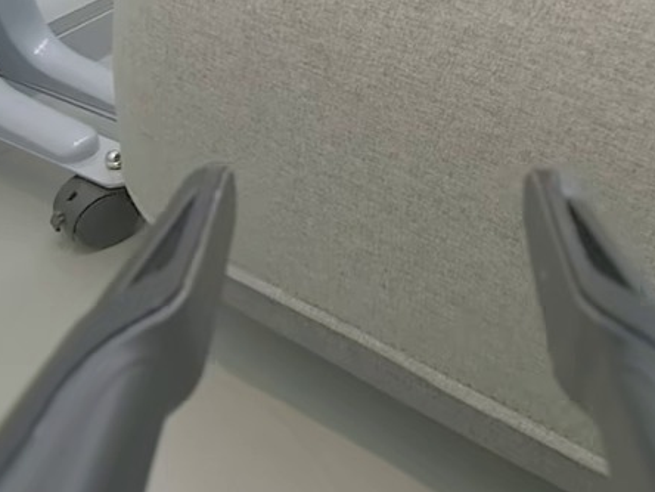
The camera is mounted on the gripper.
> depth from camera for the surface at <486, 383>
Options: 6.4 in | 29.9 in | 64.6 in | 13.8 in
13.8 in
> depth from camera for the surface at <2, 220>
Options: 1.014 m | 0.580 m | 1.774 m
0.580 m
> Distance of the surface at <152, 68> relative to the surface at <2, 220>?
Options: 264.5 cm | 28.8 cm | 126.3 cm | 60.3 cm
28.8 cm
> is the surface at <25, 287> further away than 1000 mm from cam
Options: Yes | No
No
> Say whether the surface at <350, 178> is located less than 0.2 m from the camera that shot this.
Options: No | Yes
No
